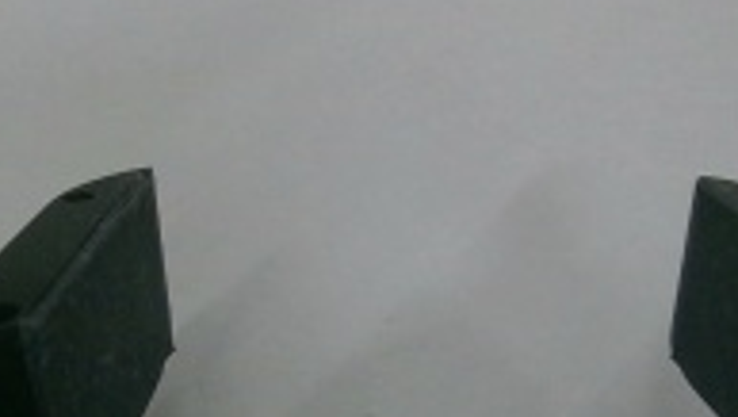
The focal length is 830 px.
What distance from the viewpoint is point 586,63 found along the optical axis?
153mm

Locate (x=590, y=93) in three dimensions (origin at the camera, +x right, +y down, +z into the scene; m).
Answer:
(0.040, -0.020, 0.150)

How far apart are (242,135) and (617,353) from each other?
6.9cm

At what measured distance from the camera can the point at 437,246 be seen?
5.17 inches

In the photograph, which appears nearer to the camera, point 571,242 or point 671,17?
point 571,242

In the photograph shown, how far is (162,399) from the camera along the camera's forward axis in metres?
0.115

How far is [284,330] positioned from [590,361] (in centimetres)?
4.6

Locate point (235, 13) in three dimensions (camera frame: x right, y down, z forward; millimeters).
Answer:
(-24, -35, 150)

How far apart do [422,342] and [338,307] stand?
0.54 inches

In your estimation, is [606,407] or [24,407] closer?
[24,407]

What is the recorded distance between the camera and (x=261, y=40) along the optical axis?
148 mm

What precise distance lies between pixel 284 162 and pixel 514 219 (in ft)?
0.126

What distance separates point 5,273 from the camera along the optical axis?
7.3 cm

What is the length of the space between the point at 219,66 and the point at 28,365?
3.43 inches

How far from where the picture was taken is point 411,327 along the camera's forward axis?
0.124 meters

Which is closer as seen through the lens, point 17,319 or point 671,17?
point 17,319

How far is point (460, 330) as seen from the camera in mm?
125

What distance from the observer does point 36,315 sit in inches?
2.60

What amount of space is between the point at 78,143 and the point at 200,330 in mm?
38

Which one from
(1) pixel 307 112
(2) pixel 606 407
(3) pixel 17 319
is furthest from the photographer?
(1) pixel 307 112

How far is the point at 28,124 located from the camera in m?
0.135

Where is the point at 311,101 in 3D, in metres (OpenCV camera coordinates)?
(-0.010, -0.018, 0.143)

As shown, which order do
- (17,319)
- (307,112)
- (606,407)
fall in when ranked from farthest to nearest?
(307,112), (606,407), (17,319)
